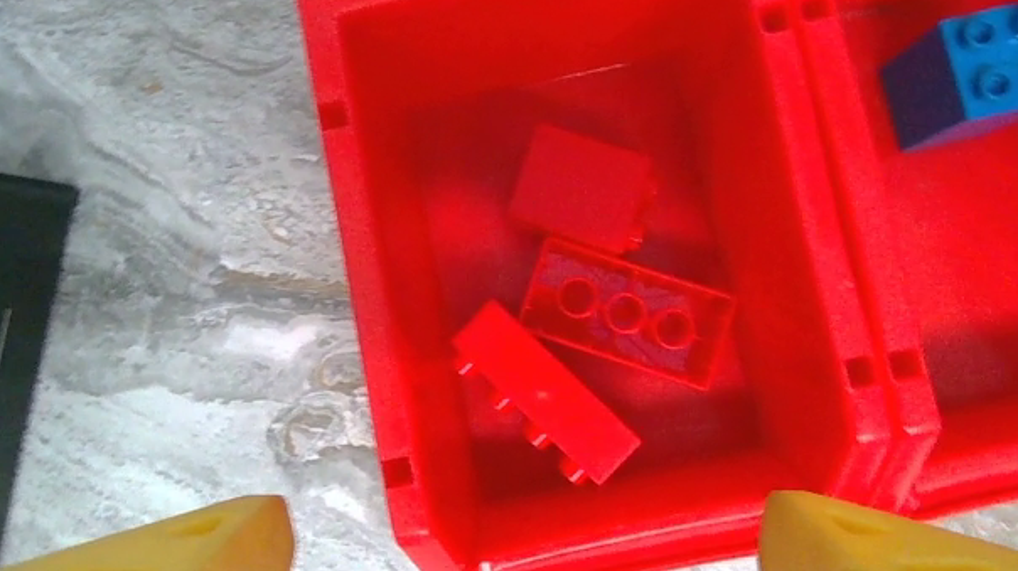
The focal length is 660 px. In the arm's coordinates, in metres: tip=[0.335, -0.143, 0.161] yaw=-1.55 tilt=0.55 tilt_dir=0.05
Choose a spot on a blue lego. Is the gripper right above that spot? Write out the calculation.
Blue lego: at (969, 71)
Where the gripper would land: (529, 431)
Offset right in the image ≈ 0.132 m
Offset up in the image ≈ 0.107 m
Image right, in the arm's axes = (cos(yaw), sin(yaw)) = (cos(-1.55), sin(-1.55)) = (0.021, -1.000)
Image up, in the arm's axes = (-sin(yaw), cos(yaw)) = (1.000, 0.021)
Move = offset right × image right + offset up × image up = 0.132 × (0.021, -1.000) + 0.107 × (1.000, 0.021) = (0.110, -0.130) m
Target = tip + move = (0.335, -0.143) + (0.110, -0.130) = (0.445, -0.273) m
Length of the move = √(0.110² + (-0.130)²) = 0.170 m
Lined up (within 0.02 m)? 0.170 ≥ 0.02, so no
